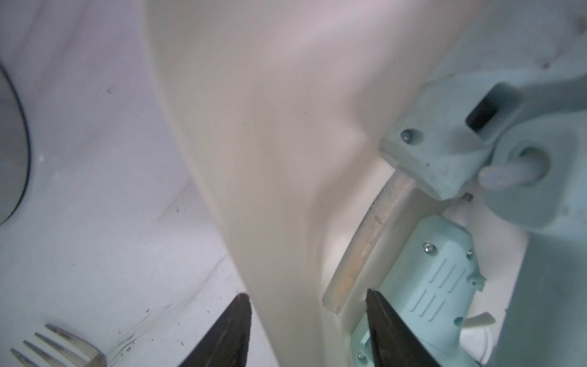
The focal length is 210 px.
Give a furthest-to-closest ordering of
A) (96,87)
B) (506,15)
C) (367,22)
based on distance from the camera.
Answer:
(96,87) > (367,22) > (506,15)

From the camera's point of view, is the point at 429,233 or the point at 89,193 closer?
the point at 429,233

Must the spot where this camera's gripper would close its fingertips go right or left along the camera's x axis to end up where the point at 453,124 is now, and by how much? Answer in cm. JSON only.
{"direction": "right", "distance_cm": 5.6}

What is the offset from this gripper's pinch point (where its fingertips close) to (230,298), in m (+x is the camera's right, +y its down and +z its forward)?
(-0.049, 0.024, 0.047)

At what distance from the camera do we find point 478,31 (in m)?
0.076

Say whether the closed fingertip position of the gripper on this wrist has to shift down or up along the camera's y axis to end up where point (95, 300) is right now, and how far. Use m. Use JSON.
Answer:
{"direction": "down", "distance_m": 0.030}

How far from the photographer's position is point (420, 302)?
0.325ft

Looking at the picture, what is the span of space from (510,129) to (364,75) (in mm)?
62

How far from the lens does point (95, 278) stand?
147mm

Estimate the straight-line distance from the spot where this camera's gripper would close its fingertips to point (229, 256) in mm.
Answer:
63

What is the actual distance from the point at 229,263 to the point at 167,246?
43 mm

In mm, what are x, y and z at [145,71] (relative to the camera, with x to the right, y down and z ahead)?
(-89, -60, 116)

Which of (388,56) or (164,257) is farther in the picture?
(164,257)

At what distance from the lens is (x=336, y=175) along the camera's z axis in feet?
0.384

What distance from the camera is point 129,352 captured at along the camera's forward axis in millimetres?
159

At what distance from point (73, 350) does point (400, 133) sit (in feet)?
0.884

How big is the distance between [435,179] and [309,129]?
0.208 feet

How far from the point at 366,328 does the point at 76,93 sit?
210 millimetres

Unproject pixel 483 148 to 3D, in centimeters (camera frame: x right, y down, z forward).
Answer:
(6.6, -1.2, 7.5)

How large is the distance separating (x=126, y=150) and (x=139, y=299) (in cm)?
10.1

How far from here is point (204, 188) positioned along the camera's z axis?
0.418 feet

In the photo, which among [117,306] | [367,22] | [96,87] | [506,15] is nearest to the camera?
[506,15]

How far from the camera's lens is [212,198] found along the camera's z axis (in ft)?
0.420

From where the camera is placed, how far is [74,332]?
159mm

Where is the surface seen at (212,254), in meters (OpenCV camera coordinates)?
(-0.059, 0.045, 0.137)

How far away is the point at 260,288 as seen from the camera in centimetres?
13.8

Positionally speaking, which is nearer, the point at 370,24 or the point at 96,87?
the point at 370,24
